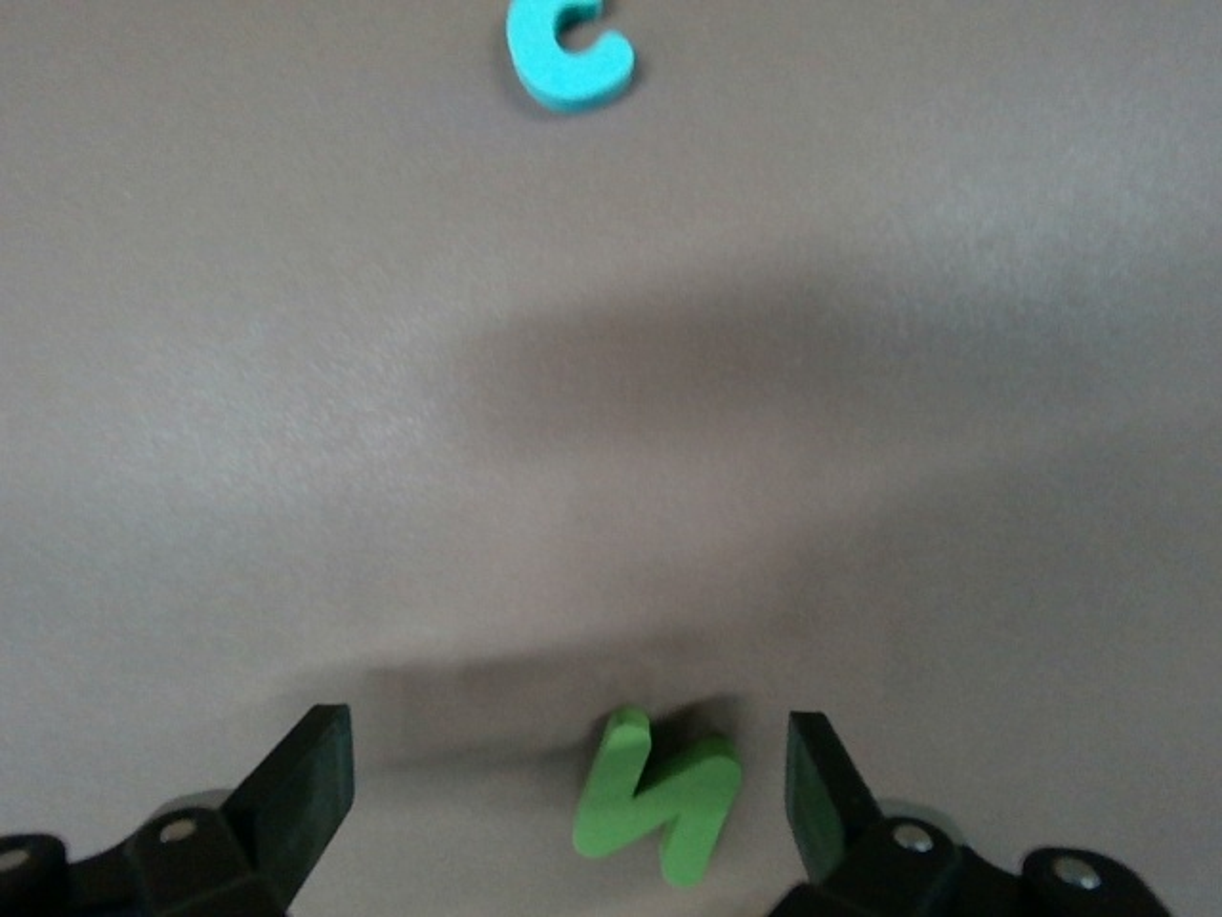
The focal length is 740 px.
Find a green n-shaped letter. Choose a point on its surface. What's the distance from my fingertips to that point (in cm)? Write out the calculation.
Where the fingertips would meet: pixel (570, 746), depth ≈ 16.4 cm
Green n-shaped letter: pixel (684, 793), depth ≈ 15.8 cm
Forward = object depth − fingertip depth = 15.8 − 16.4 = -0.6 cm
Right of the fingertips ≈ 2.5 cm
Down from the fingertips ≈ 0.8 cm
Distance = √(forward² + right² + down²) = √((-0.6)² + 2.5² + 0.8²) = 2.7 cm
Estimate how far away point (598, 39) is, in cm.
14.8
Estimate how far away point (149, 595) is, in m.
0.160
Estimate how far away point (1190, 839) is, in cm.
16.9
